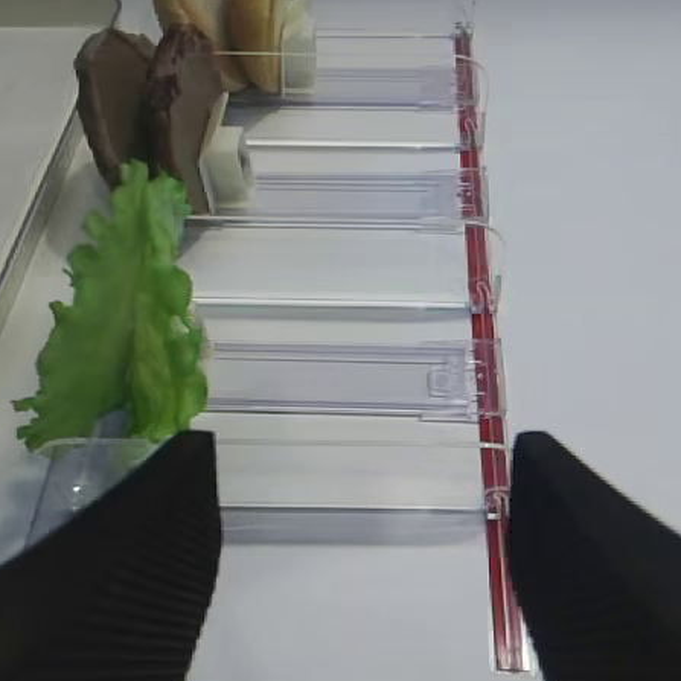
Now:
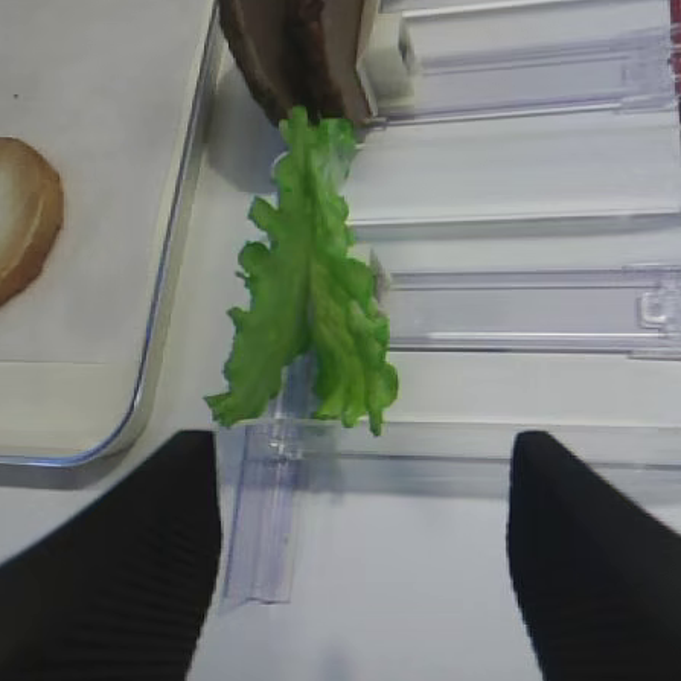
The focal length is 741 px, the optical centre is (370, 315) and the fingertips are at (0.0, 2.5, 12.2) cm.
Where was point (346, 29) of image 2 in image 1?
[192, 132]
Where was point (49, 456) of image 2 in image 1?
out of view
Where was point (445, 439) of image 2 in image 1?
[254, 490]
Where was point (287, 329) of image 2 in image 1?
[105, 353]
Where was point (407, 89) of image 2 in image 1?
[243, 194]
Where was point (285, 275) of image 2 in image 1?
[110, 283]
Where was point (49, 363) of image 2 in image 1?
out of view
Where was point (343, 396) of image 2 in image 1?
[153, 424]
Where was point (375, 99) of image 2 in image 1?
[214, 198]
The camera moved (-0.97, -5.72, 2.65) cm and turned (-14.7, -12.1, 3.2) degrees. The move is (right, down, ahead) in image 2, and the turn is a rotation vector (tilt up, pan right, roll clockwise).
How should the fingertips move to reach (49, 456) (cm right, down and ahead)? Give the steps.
In image 1: out of view, so can't triangulate
Depth ~ 30.9 cm
Right of the camera ~ -13.2 cm
Down from the camera ~ 5.8 cm
From the fingertips = (right, down, depth) - fingertips = (-13.2, 5.8, 30.9) - (0.0, 2.5, 12.2) = (-13.2, 3.3, 18.7) cm
Between the fingers? no
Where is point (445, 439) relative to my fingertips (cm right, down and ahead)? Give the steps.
In image 1: (254, 490)
Lens distortion: small
Corrected for the turn = (254, 490) rotated by (14.7, 12.1, -3.2) degrees = (418, 297)
Shift in y = 297 - 439 = -142 px
Pixels from centre = 297 - 315 = -18 px
Depth = (focal length * move down - pixels from centre * move ahead) / shift = (741 * (-5.72) - (-18) * 2.65) / (-142) = (-4238.52 - (-47.7)) / (-142) = -4190.82 / (-142) = 29.5 cm
Right of the camera = (x - centre x) * depth / focal length = (445 - 370) * 29.5 / 741 = 3.0 cm
Down from the camera = (y - centre y) * depth / focal length = (439 - 315) * 29.5 / 741 = 4.9 cm
From the fingertips = (right, down, depth) - fingertips = (3.0, 4.9, 29.5) - (0.0, 2.5, 12.2) = (3.0, 2.4, 17.3) cm
Between the fingers? no
